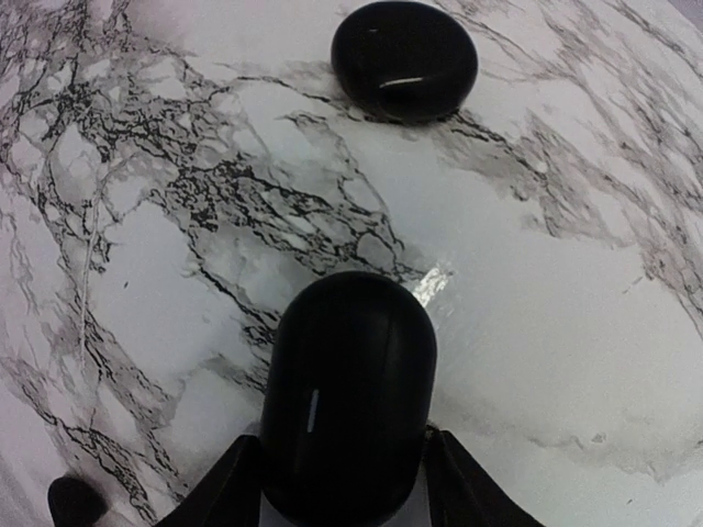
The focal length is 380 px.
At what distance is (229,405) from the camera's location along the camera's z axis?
0.099 m

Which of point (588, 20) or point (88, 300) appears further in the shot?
point (588, 20)

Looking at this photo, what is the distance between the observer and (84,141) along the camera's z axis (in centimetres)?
12.0

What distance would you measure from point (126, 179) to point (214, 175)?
34 mm

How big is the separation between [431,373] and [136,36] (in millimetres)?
177

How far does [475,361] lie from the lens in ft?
0.334

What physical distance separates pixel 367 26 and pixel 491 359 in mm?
112

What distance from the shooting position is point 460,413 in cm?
9.8

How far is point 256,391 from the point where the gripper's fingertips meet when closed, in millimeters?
30

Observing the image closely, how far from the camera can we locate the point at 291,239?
0.361 feet

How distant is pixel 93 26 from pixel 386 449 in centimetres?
21.7

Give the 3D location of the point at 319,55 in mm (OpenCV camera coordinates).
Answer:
(-9, -76, 126)

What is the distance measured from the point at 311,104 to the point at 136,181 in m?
0.066

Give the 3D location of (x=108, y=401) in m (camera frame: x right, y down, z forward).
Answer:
(-0.074, 0.044, 0.098)

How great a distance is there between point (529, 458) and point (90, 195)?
17.0 centimetres

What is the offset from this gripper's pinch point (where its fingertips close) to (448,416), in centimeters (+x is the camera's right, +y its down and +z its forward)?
(2.9, -0.8, 0.5)

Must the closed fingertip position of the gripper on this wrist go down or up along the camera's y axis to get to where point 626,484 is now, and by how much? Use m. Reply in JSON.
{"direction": "down", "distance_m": 0.027}

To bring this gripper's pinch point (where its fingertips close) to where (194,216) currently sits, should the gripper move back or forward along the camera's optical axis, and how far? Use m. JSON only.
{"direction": "forward", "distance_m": 0.018}

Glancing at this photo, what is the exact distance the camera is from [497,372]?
10.1cm

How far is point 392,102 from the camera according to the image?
0.356 feet

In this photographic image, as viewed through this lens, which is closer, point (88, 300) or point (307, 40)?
point (88, 300)

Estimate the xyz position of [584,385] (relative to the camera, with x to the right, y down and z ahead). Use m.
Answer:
(0.077, 0.040, 0.099)

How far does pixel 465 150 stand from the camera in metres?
0.117

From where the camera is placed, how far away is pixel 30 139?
12.1cm

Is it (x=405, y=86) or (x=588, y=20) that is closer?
(x=405, y=86)
